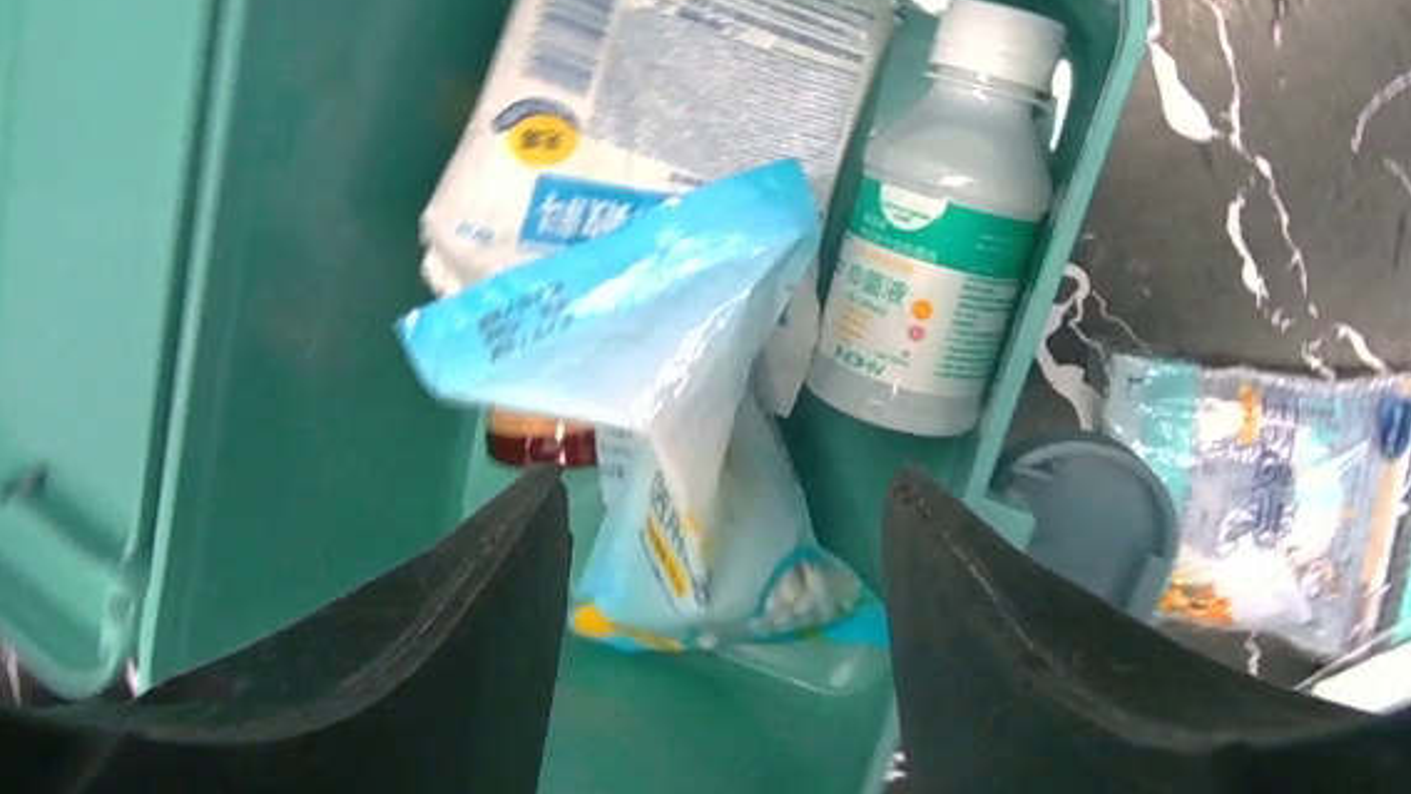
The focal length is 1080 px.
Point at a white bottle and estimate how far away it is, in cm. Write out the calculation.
Location: (941, 232)
Endpoints: (886, 425), (1005, 9)
Size in pixels = √((1005 - 886)² + (425 - 9)²) = 433 px
Physical size ≈ 9.8 cm
Distance from the camera = focal length × physical size / size in pixels = 1080 × 9.8 / 433 = 24.4 cm
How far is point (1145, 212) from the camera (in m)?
0.275
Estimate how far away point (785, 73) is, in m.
0.269
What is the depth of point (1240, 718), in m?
0.064
